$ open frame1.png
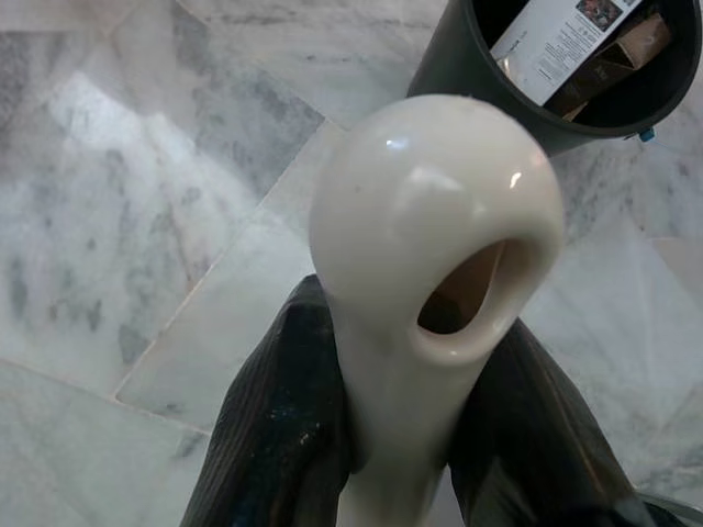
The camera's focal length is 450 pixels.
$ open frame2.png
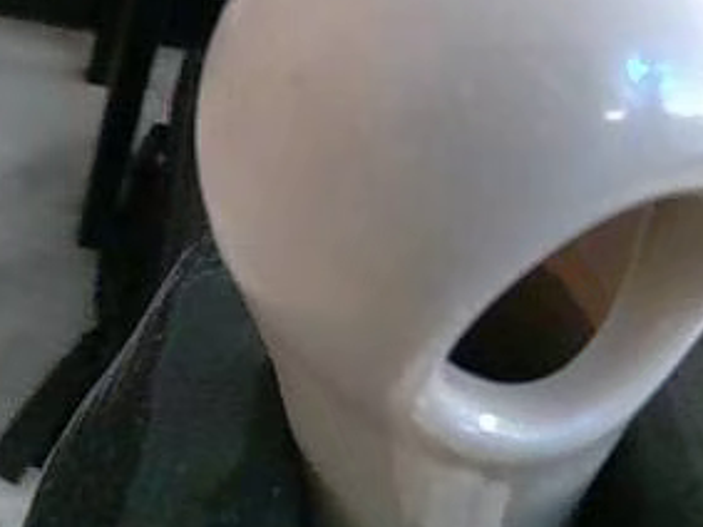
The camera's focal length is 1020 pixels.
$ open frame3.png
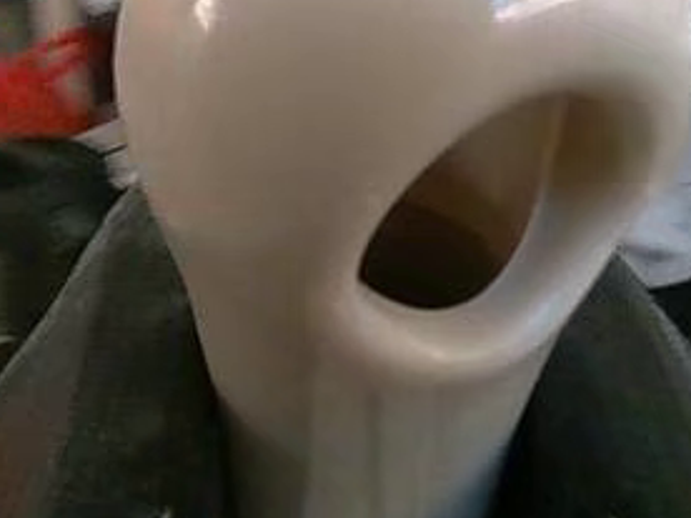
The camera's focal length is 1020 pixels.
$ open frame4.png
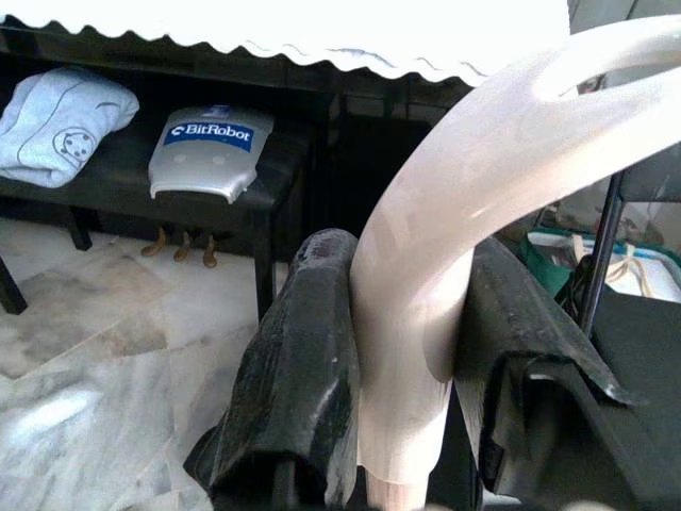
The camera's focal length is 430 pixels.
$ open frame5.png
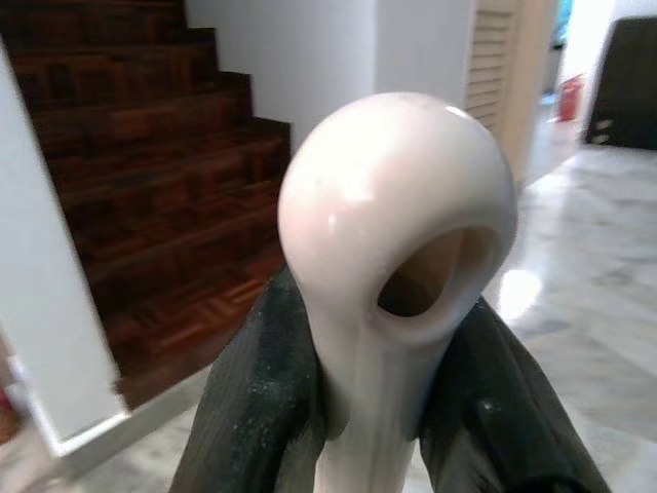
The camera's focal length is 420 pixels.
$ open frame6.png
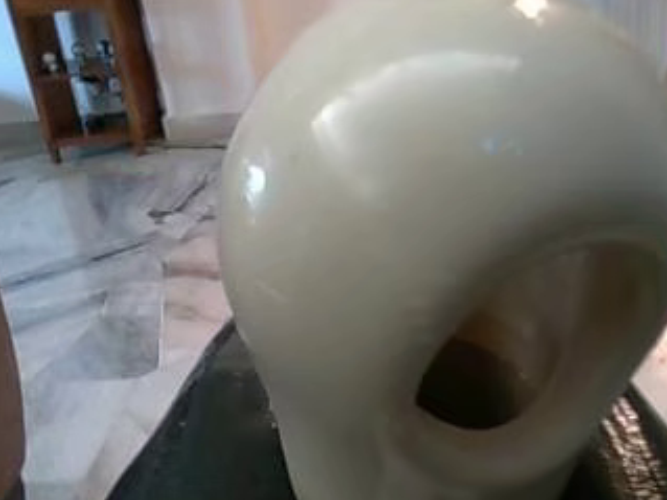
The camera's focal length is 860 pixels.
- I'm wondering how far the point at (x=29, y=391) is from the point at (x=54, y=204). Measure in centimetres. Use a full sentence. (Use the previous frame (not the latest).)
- The 3D distance between the point at (x=54, y=204) and the point at (x=29, y=391) comes to 41.9 cm.
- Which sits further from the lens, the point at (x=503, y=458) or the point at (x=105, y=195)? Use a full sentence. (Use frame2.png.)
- When the point at (x=105, y=195) and the point at (x=503, y=458) are compared by camera distance, the farther is the point at (x=105, y=195).
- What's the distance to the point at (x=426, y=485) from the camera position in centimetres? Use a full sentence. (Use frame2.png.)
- The camera is separated from the point at (x=426, y=485) by 6.0 cm.
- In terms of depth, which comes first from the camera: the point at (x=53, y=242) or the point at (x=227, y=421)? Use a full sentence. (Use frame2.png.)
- Between the point at (x=53, y=242) and the point at (x=227, y=421), the one more in the foreground is the point at (x=227, y=421).
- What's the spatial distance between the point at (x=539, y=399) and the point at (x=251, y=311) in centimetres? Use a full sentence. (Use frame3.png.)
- The straight-line distance between the point at (x=539, y=399) and the point at (x=251, y=311) is 2.3 cm.
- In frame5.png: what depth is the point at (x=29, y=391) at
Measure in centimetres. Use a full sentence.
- The distance from the camera to the point at (x=29, y=391) is 85.2 cm.
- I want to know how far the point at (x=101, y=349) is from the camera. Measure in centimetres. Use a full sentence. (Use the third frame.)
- The point at (x=101, y=349) has a depth from the camera of 6.6 cm.
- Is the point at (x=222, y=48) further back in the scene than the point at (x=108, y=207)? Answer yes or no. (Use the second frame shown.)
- No.
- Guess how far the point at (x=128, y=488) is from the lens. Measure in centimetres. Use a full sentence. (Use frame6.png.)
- Measured from the camera, the point at (x=128, y=488) is 6.9 cm away.
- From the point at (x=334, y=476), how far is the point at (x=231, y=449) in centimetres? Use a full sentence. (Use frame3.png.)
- The real-world distance between the point at (x=334, y=476) and the point at (x=231, y=449) is approximately 0.7 cm.
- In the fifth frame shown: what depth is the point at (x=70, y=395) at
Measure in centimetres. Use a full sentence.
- Seen from the camera, the point at (x=70, y=395) lies at a depth of 81.5 cm.
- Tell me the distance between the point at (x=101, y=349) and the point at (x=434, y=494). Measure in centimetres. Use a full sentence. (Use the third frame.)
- The segment joining the point at (x=101, y=349) and the point at (x=434, y=494) has a length of 2.3 cm.
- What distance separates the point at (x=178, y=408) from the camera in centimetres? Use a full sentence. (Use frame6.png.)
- The point at (x=178, y=408) lies at roughly 7.6 cm from the camera.
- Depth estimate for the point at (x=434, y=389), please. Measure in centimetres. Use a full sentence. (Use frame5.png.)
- The point at (x=434, y=389) has a depth from the camera of 7.0 cm.
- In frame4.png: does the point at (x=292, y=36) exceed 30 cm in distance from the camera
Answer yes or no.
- Yes.
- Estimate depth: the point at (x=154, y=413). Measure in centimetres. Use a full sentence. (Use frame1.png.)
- Measured from the camera, the point at (x=154, y=413) is 58.9 cm away.
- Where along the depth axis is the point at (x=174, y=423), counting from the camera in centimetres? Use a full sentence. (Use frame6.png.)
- The image puts the point at (x=174, y=423) at a depth of 7.4 cm.
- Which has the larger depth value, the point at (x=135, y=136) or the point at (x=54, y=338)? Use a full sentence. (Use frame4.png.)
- Between the point at (x=135, y=136) and the point at (x=54, y=338), the object deeper in the scene is the point at (x=54, y=338).
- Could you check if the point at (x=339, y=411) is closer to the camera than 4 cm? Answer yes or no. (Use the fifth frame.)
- No.
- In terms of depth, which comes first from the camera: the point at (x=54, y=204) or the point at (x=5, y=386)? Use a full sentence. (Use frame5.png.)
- Of the point at (x=54, y=204) and the point at (x=5, y=386), nearest the camera position is the point at (x=54, y=204).
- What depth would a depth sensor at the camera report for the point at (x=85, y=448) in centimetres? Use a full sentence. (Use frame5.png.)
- In camera coordinates, the point at (x=85, y=448) has a depth of 84.8 cm.
